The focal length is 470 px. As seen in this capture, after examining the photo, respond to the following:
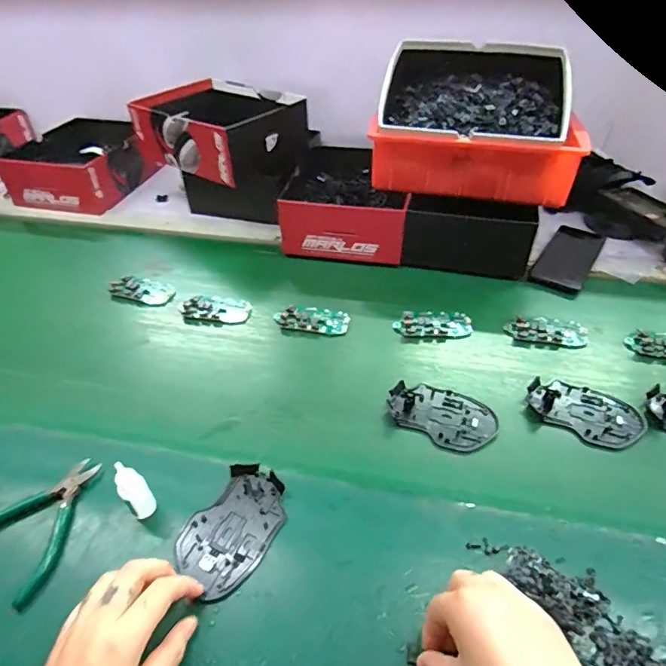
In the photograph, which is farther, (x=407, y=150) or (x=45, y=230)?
(x=45, y=230)

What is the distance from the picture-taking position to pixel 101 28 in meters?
0.996

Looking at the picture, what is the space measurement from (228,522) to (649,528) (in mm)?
380

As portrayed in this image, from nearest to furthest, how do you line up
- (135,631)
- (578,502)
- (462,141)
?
(135,631) → (578,502) → (462,141)

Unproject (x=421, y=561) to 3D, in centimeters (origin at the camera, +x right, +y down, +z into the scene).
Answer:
(7.6, 19.5, 40.4)

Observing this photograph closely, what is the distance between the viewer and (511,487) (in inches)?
17.80

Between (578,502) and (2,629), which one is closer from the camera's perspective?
(2,629)

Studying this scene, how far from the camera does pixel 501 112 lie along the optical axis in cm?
66.4

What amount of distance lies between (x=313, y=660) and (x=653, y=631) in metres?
0.263

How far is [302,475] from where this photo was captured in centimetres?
46.2

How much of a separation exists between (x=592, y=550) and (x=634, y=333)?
31.8 centimetres

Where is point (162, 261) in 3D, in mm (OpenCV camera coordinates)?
(-270, -114, 747)

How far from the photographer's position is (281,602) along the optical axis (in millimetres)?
382

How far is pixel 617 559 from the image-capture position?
1.307ft

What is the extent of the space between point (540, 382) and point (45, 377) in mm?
581

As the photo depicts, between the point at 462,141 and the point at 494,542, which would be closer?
the point at 494,542

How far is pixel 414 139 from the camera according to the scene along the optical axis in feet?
2.095

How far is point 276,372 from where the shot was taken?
0.574 metres

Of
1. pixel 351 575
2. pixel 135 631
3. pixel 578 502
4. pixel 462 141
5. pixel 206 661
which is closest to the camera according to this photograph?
pixel 135 631

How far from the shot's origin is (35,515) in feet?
1.425

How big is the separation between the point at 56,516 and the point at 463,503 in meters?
0.373

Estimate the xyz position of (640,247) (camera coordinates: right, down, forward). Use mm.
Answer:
(483, -135, 745)

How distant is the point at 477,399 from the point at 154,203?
68.8 centimetres
